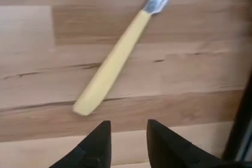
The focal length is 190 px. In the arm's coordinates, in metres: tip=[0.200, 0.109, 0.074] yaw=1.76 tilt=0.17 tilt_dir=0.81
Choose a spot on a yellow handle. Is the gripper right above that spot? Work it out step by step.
Yellow handle: pixel (112, 66)
Where the gripper would land: (111, 73)
Gap right in the picture ≈ 0.000 m
Gap up in the picture ≈ 0.006 m
Picture right, in the arm's axes = (cos(yaw), sin(yaw)) = (cos(1.76), sin(1.76)) = (-0.188, 0.982)
Picture up, in the arm's axes = (-sin(yaw), cos(yaw)) = (-0.982, -0.188)
Move = gap right × picture right + gap up × picture up = 0.000 × (-0.188, 0.982) + 0.006 × (-0.982, -0.188) = (-0.006, -0.001) m
Goal = tip + move = (0.200, 0.109) + (-0.006, -0.001) = (0.194, 0.108) m
Length of the move = √((-0.006)² + (-0.001)²) = 0.006 m
Lined up (within 0.02 m)? 0.006 < 0.02, so yes
